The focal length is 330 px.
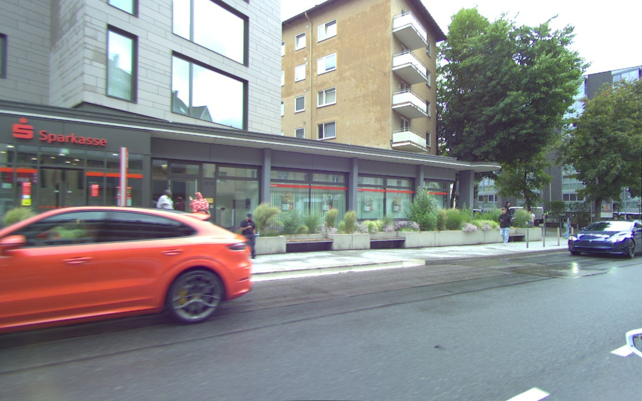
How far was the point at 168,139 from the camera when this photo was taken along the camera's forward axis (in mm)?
13724

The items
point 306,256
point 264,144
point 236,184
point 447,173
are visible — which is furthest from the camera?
point 447,173

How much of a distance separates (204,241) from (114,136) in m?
9.67

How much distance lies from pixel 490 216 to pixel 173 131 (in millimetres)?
17320

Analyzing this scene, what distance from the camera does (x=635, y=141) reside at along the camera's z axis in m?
22.9

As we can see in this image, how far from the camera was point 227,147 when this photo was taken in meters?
15.0

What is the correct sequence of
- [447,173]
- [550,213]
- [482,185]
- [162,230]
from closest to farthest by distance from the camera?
[162,230], [447,173], [550,213], [482,185]

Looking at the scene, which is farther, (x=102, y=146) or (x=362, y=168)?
(x=362, y=168)

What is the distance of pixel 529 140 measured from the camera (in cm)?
2628

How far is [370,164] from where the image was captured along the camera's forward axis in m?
19.1

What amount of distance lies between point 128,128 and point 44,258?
9.74m

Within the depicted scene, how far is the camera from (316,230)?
13194 mm

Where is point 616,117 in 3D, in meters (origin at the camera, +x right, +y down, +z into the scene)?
(21.44, -6.02, 24.07)

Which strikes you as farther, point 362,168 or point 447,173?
point 447,173

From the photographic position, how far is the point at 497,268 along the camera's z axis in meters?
9.37

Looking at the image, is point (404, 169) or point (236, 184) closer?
point (236, 184)

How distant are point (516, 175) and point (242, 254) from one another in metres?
38.7

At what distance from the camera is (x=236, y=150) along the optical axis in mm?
15196

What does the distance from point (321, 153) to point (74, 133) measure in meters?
10.5

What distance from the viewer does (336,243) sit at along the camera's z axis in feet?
42.5

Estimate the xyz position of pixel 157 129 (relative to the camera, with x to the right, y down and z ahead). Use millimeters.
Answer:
(-6479, -2767, 12891)

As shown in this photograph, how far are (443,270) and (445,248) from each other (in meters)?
5.29

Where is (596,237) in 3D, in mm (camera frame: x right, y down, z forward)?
(10785, 1311, 13008)
